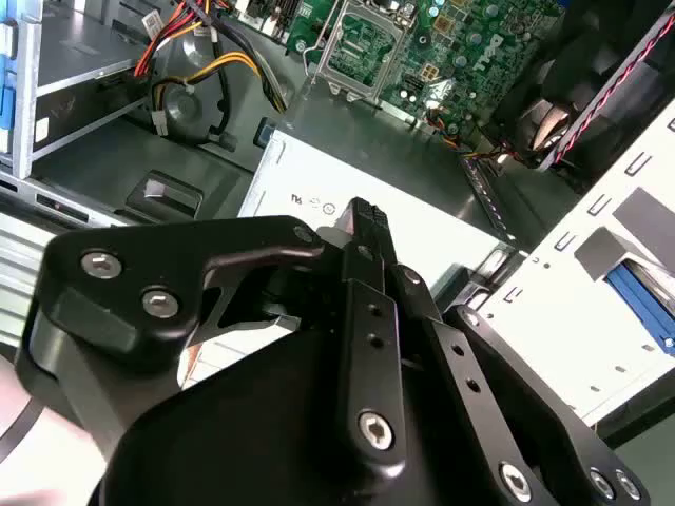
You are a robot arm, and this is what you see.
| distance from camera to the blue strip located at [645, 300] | 32 centimeters |
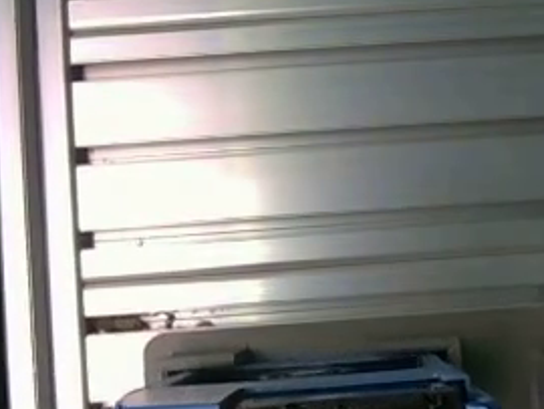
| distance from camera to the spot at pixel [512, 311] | 36 centimeters |
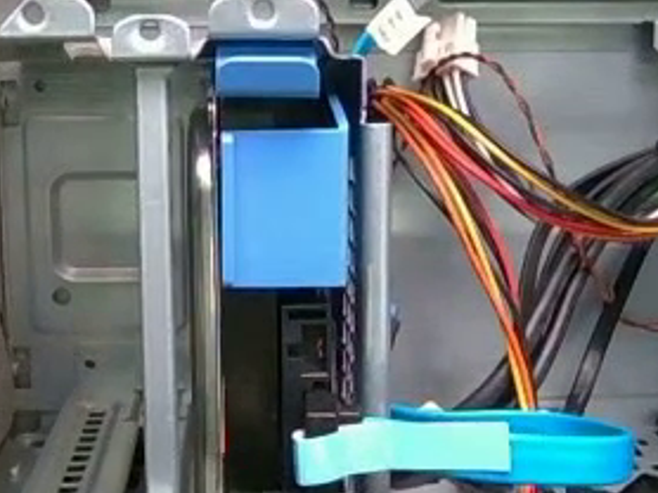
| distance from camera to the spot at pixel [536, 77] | 31 centimeters |
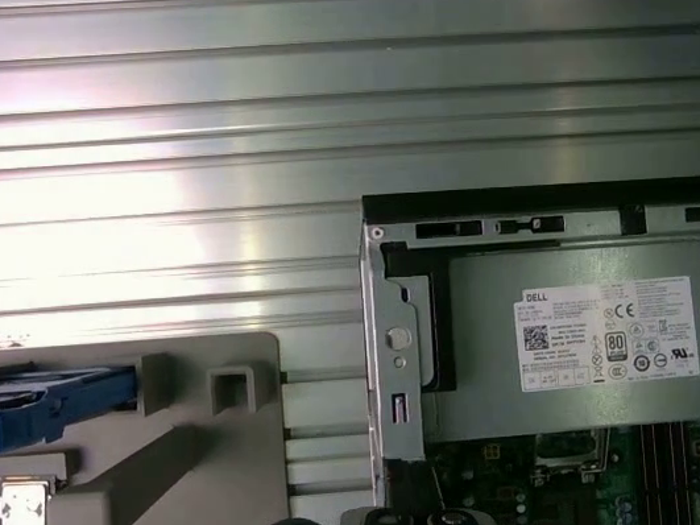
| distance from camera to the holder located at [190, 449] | 36 centimeters |
